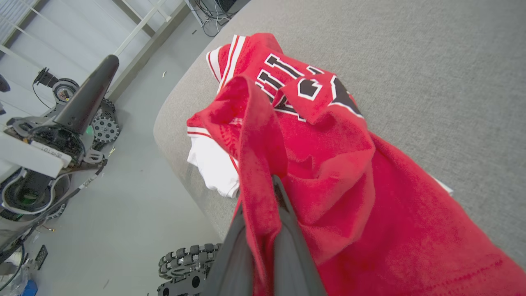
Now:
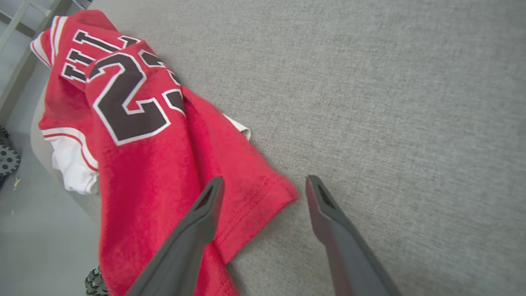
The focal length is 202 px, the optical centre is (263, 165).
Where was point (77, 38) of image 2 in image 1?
[268, 61]
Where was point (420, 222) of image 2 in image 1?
out of view
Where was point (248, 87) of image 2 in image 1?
[449, 146]
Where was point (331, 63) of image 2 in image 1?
out of view
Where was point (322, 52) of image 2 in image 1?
out of view
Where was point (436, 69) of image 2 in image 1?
out of view
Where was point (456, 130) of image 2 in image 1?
out of view
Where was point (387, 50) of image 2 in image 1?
out of view
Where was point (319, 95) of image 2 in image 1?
out of view
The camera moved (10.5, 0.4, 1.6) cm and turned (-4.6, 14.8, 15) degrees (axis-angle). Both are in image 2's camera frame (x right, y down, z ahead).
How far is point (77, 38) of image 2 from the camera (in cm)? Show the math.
Same point in image 1: (268, 61)
Lens distortion: too large to triangulate
Estimated depth ≈ 20.2 cm
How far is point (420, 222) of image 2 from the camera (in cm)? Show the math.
Same point in image 1: out of view, so can't triangulate
Estimated depth ≈ 9.8 cm
